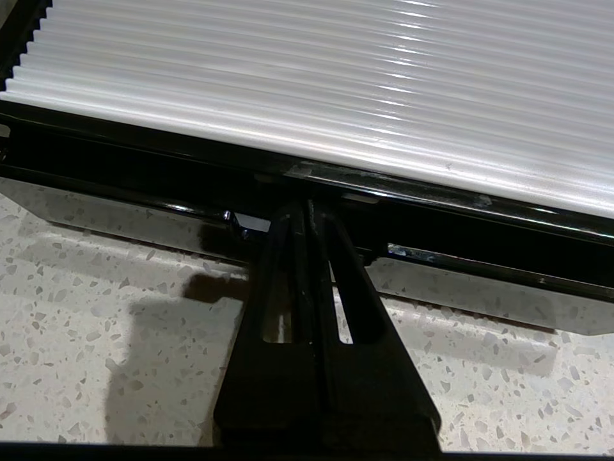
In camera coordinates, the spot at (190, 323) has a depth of 0.161 m.
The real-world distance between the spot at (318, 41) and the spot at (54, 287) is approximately 0.138 m.
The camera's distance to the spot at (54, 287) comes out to 0.162 m.
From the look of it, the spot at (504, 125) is 0.123 m from the camera.
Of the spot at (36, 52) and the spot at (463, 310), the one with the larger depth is the spot at (463, 310).
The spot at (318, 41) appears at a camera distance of 0.130 m.
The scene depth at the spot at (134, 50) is 0.125 m.
